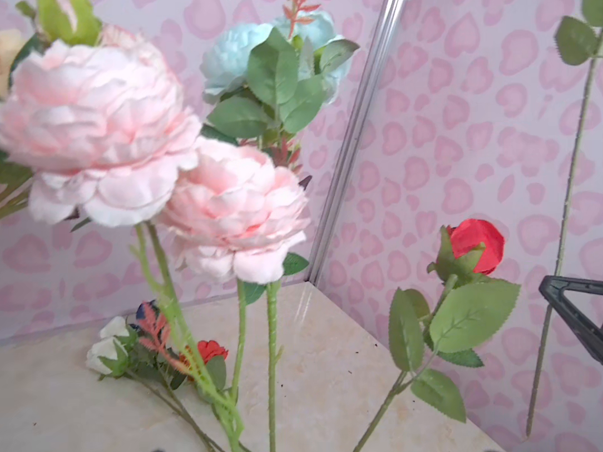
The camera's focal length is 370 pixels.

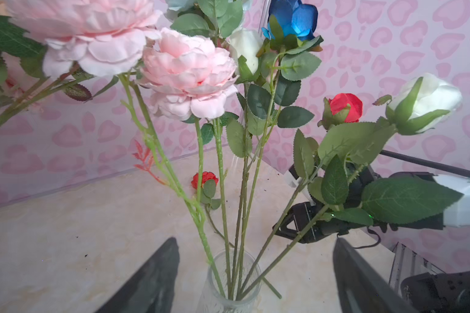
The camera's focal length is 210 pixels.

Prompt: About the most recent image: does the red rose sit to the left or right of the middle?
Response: Right.

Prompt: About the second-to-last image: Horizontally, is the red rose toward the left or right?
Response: Right.

